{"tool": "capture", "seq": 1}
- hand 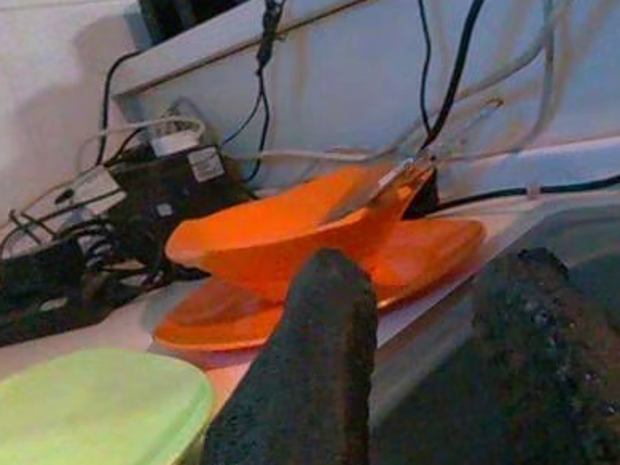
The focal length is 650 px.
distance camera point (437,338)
Estimated at 32.6 cm.
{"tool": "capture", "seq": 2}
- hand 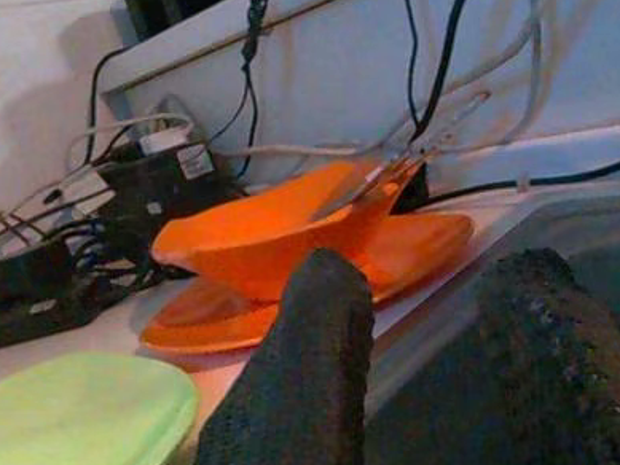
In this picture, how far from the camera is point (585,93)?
About 45.4 cm.
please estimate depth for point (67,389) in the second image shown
Maybe 39.2 cm.
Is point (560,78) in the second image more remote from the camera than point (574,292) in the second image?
Yes
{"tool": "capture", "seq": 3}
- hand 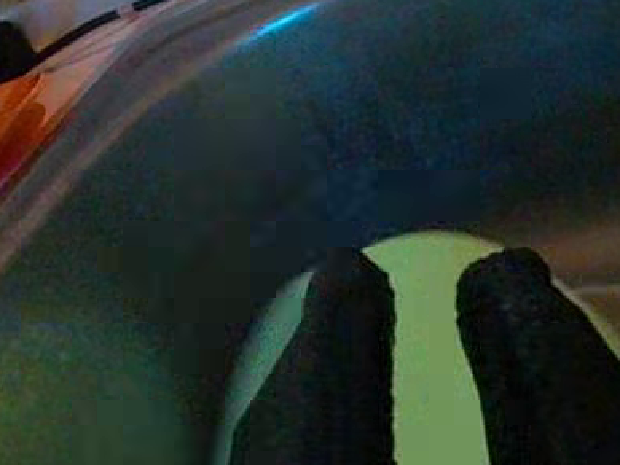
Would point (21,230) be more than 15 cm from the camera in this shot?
Yes
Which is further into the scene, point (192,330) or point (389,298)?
It would be point (192,330).
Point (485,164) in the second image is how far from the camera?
The depth is 52.4 cm.
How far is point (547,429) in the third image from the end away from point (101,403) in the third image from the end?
About 33.4 cm apart.
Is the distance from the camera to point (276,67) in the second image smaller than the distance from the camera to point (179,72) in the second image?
Yes
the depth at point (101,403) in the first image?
Its depth is about 36.1 cm.
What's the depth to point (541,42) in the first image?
42.0 cm from the camera.
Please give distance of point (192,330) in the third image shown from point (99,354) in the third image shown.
Around 4.8 cm, point to point.
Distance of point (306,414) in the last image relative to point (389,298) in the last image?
I'd say 3.3 cm.
